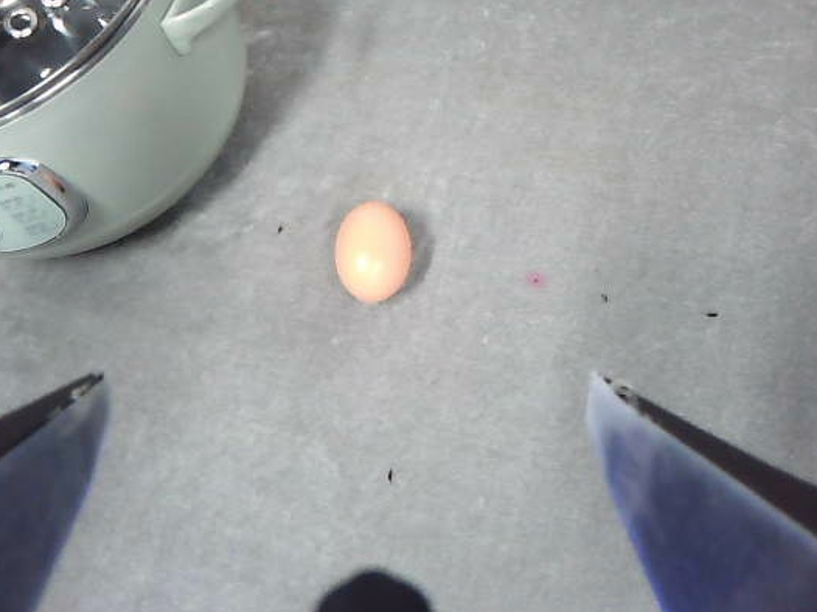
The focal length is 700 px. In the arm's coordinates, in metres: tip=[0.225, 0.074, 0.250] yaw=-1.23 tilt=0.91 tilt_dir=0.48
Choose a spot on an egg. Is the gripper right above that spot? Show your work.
Egg: pixel (371, 239)
Spot straight below the gripper: (443, 555)
Error right in the image ~ -0.029 m
Error up in the image ~ 0.151 m
Image right, in the arm's axes = (cos(yaw), sin(yaw)) = (cos(-1.23), sin(-1.23)) = (0.334, -0.942)
Image up, in the arm's axes = (-sin(yaw), cos(yaw)) = (0.942, 0.334)
Move = error right * image right + error up * image up = -0.029 * (0.334, -0.942) + 0.151 * (0.942, 0.334) = (0.133, 0.078) m
New position = tip + move = (0.225, 0.074) + (0.133, 0.078) = (0.358, 0.152) m
Distance to move = sqrt(0.133**2 + 0.078**2) = 0.154 m
Lined up (within 0.02 m)? 0.154 >= 0.02, so no
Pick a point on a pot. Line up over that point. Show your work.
Pot: pixel (50, 50)
Spot straight below the gripper: (443, 555)
Error right in the image ~ -0.236 m
Error up in the image ~ 0.297 m
Image right, in the arm's axes = (cos(yaw), sin(yaw)) = (cos(-1.23), sin(-1.23)) = (0.334, -0.942)
Image up, in the arm's axes = (-sin(yaw), cos(yaw)) = (0.942, 0.334)
Move = error right * image right + error up * image up = -0.236 * (0.334, -0.942) + 0.297 * (0.942, 0.334) = (0.201, 0.322) m
New position = tip + move = (0.225, 0.074) + (0.201, 0.322) = (0.426, 0.396) m
Distance to move = sqrt(0.201**2 + 0.322**2) = 0.380 m
Already lined up (within 0.02 m)? 0.380 >= 0.02, so no
